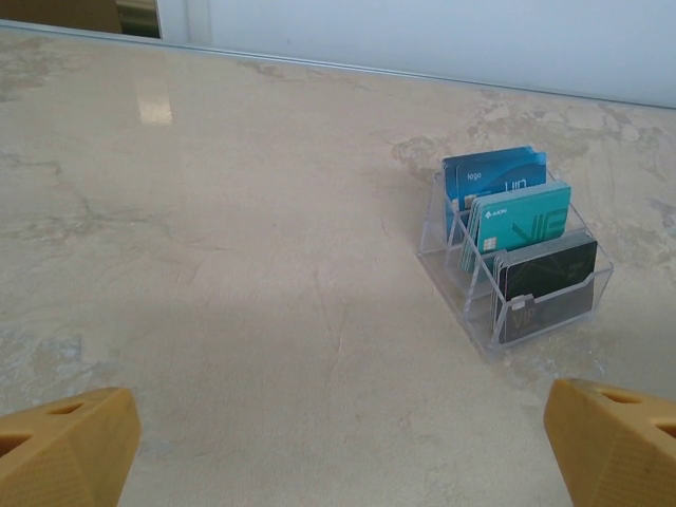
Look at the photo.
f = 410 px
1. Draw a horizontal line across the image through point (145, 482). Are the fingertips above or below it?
Above
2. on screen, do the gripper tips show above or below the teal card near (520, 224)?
Below
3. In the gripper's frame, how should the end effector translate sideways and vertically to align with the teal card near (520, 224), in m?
0.128 metres to the right, 0.038 metres down
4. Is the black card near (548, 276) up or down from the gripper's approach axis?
Down
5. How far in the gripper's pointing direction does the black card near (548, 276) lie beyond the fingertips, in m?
0.169 metres
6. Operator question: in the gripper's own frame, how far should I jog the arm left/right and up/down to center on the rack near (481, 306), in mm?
104 millimetres to the right, 94 millimetres down
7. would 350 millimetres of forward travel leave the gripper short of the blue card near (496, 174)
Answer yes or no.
No
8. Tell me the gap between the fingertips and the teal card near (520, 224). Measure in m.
0.239 metres
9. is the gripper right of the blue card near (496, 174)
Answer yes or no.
No
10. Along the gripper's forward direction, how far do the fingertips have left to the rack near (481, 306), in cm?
17.9 centimetres
